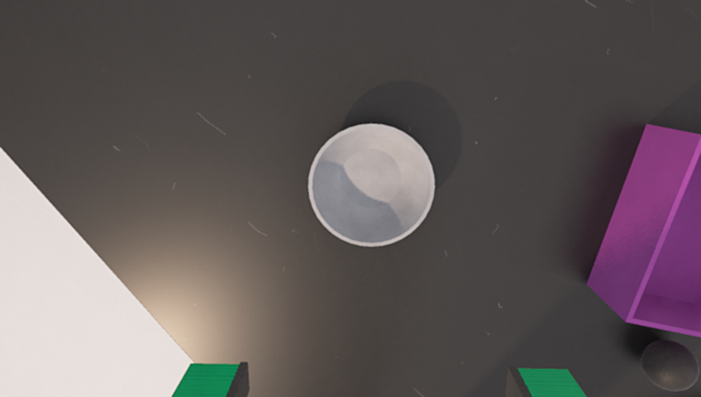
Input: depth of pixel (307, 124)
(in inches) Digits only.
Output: 15.5
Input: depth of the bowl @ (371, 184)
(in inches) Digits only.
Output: 15.8
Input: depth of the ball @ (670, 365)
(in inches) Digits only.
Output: 15.8
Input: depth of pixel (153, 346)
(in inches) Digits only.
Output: 48.9
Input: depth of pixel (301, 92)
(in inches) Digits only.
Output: 15.2
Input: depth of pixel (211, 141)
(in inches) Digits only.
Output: 15.8
